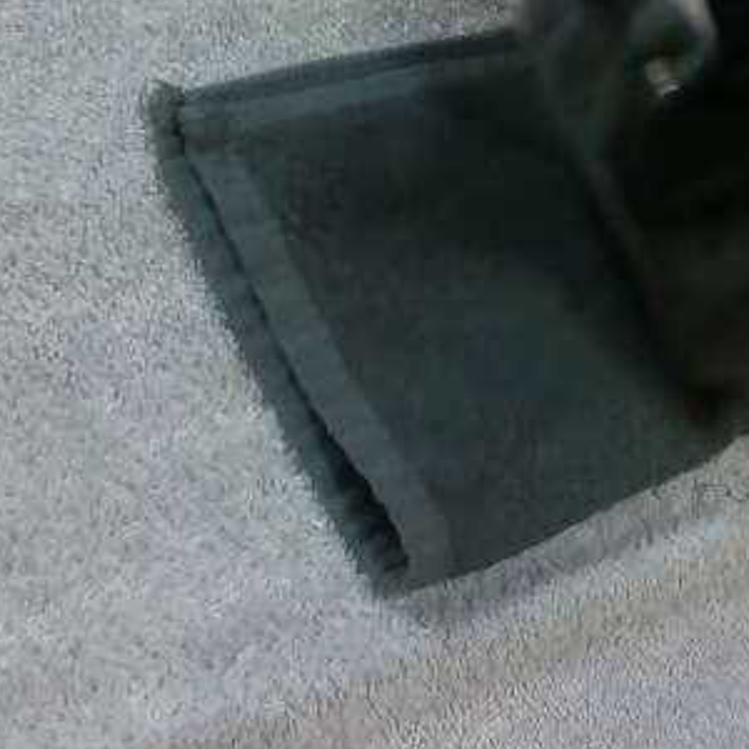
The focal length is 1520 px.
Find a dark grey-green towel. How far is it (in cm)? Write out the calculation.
Location: (408, 253)
Endpoints: (338, 60), (578, 521)
Size in the image = √((578 - 338)² + (521 - 60)²) = 520 px
True size ≈ 14.1 cm
Depth = focal length · true size / size in the image = 1520 · 14.1 / 520 = 41.2 cm
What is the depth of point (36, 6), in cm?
37.1
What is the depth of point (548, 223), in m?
0.432
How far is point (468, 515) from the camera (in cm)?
38.6
